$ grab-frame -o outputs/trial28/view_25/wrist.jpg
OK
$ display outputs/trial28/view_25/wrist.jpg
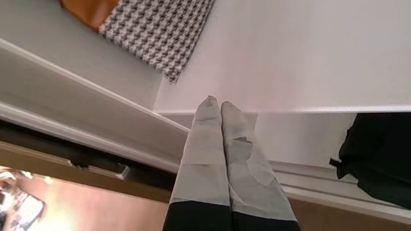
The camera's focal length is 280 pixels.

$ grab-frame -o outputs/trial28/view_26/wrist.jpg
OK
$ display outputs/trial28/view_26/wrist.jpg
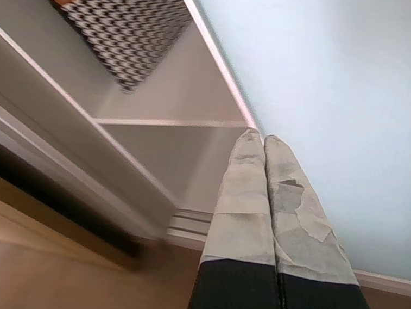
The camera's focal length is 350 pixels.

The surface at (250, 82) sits 415 mm from the camera.
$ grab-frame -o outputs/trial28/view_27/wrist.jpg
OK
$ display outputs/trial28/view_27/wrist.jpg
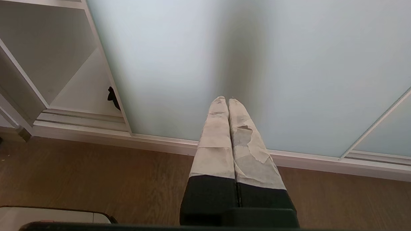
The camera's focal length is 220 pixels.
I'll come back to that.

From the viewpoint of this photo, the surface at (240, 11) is 463 mm away.
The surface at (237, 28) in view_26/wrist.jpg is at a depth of 361 mm.
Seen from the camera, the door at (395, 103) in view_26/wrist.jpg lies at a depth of 356 mm.
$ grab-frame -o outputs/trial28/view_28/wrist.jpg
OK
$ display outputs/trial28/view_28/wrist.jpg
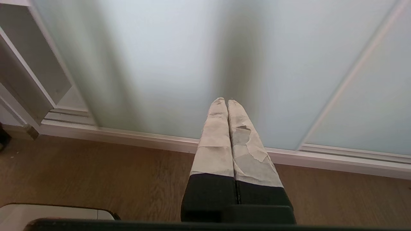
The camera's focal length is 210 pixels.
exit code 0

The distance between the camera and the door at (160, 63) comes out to 583 mm.
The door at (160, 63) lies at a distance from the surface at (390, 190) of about 1055 mm.
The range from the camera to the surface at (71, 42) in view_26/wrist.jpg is 755 mm.
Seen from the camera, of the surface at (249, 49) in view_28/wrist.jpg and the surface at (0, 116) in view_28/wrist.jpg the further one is the surface at (0, 116) in view_28/wrist.jpg.
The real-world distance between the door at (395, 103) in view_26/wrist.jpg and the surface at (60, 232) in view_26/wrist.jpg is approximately 843 mm.
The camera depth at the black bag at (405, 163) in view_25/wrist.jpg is 642 mm.
